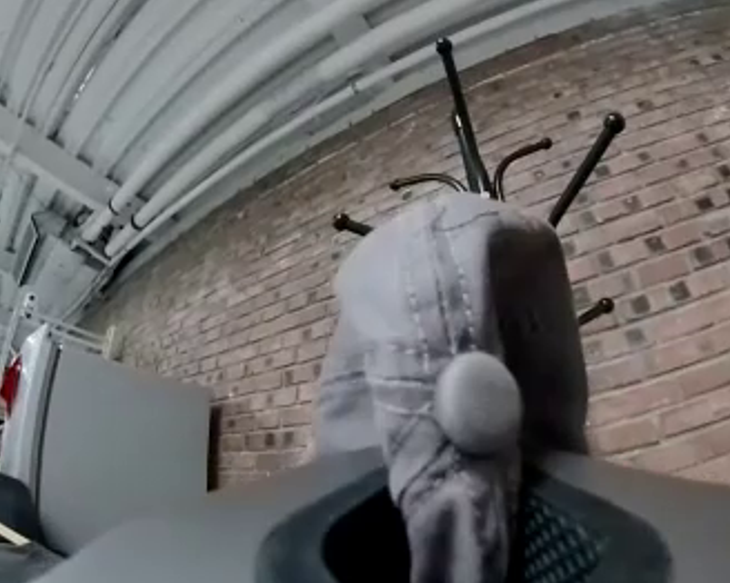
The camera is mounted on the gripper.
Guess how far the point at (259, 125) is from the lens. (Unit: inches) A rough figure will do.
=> ~56 in
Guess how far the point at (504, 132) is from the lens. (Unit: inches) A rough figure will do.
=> ~36 in
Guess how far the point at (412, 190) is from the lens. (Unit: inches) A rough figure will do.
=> ~41 in
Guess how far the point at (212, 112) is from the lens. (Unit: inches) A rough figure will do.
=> ~53 in
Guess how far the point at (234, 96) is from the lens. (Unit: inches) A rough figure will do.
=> ~51 in
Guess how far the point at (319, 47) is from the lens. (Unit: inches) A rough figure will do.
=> ~52 in
